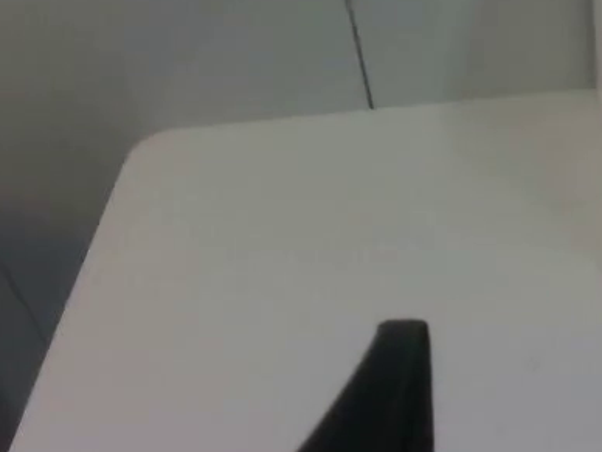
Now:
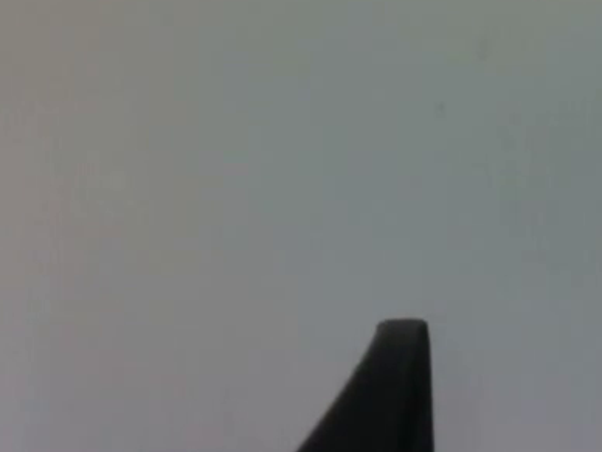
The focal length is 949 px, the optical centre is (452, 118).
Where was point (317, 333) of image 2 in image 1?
out of view
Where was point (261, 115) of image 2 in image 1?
hidden
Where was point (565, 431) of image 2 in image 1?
out of view
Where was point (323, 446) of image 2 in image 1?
on the gripper
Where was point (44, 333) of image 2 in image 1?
out of view
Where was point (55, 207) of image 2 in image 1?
out of view
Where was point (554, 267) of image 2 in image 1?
out of view
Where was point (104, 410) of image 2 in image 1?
out of view
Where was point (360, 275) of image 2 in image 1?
out of view
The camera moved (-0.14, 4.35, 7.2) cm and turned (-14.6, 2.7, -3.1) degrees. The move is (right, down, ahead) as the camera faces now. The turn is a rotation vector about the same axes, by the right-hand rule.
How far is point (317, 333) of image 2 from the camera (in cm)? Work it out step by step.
In image 1: out of view, so can't triangulate
Estimated depth ≈ 42.8 cm
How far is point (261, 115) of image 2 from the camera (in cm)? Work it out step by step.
In image 1: hidden, so can't triangulate
Estimated depth ≈ 51.2 cm
